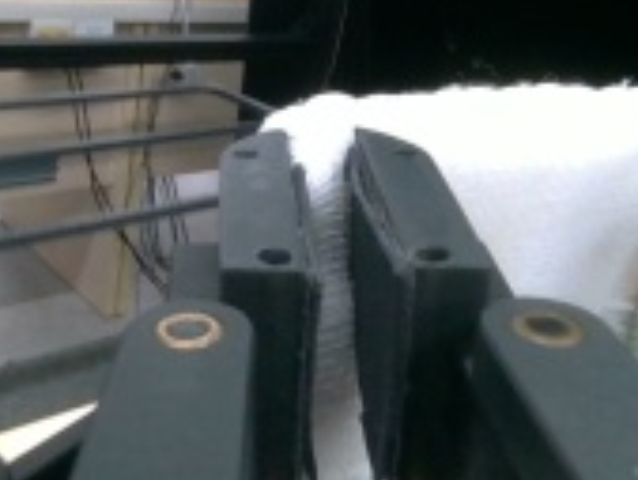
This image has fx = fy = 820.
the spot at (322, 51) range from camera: 1.4 meters
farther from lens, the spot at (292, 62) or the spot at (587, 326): The spot at (292, 62)
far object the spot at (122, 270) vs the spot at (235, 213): The spot at (122, 270)
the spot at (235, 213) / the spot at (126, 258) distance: 1.7 meters
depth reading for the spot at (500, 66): 1.4 meters
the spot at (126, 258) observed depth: 1.7 meters
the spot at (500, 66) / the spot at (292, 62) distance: 0.4 meters
